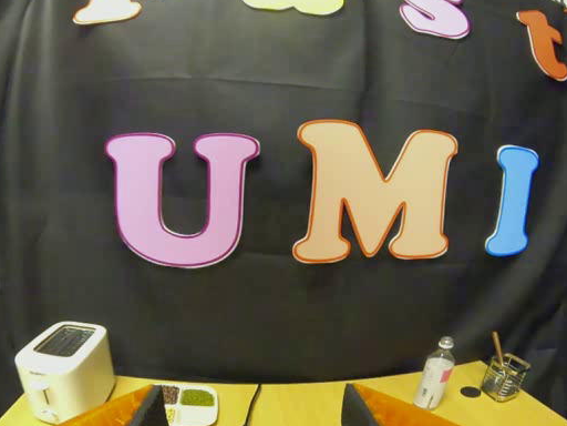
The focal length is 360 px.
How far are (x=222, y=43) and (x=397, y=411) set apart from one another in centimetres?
71.2

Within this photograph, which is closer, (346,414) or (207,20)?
(346,414)

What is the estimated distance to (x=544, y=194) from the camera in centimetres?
74.7

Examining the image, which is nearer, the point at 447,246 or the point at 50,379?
the point at 50,379

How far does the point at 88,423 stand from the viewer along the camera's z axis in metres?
0.089

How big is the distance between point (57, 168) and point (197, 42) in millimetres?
412

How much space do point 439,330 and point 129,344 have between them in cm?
72.1

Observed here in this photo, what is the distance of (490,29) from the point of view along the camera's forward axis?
68.2 cm

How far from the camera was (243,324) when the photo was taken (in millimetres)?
692

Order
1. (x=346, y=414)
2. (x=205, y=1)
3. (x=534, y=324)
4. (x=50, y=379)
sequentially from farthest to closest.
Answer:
(x=534, y=324) > (x=205, y=1) > (x=50, y=379) > (x=346, y=414)

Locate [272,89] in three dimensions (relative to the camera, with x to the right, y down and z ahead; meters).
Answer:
(-0.016, -0.270, 0.643)

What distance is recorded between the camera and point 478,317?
0.762 meters

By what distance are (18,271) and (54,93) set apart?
452 millimetres

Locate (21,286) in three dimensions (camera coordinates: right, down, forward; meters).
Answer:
(-0.581, 0.180, 0.614)

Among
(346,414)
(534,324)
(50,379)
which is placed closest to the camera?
(346,414)

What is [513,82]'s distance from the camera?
70.4cm

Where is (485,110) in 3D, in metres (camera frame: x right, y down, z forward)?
(0.475, -0.275, 0.698)

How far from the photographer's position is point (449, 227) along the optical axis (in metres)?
0.714

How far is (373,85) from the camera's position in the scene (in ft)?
2.162

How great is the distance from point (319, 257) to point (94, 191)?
47.6 centimetres

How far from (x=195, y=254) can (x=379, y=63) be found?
1.897 feet

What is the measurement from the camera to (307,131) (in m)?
0.643

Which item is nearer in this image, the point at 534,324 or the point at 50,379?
the point at 50,379
